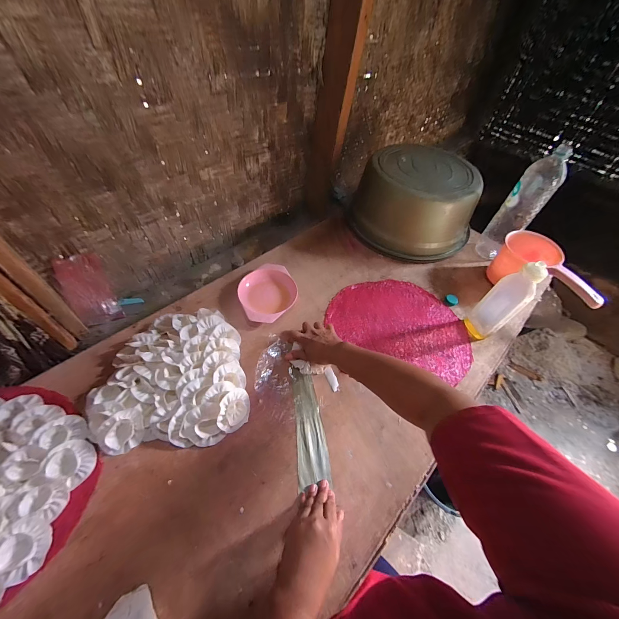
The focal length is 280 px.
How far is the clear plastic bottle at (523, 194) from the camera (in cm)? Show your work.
Endpoints: (569, 144), (479, 255)
True span ≈ 39.9 cm
Apparent span = √((569 - 479)² + (255 - 144)²) = 143 px
Distance = focal length · true span / apparent span = 280 · 39.9 / 143 = 78.1 cm
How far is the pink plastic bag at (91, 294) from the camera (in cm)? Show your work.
Endpoints: (71, 256), (102, 324)
True span ≈ 18.2 cm
Apparent span = √((102 - 71)² + (324 - 256)²) = 75 px
Distance = focal length · true span / apparent span = 280 · 18.2 / 75 = 67.9 cm
